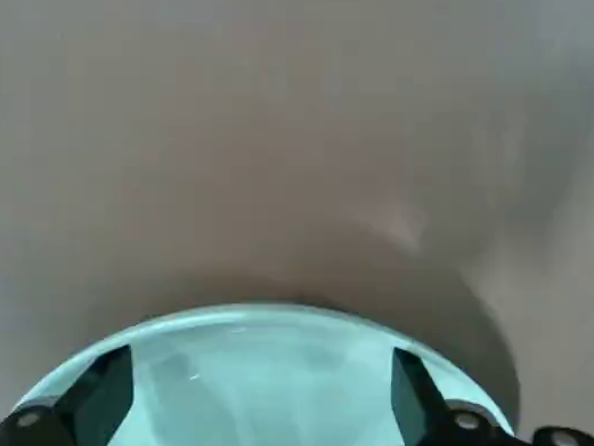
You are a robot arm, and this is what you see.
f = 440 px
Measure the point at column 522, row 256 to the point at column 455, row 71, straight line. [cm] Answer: 7.0
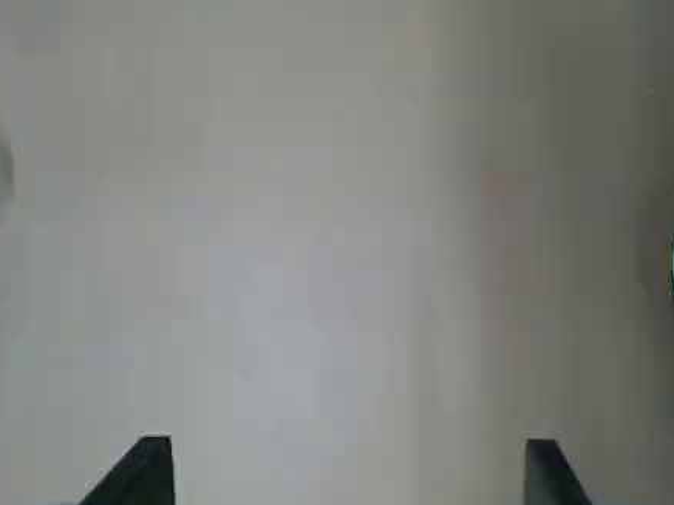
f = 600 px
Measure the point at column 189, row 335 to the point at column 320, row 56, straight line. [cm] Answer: 31.9
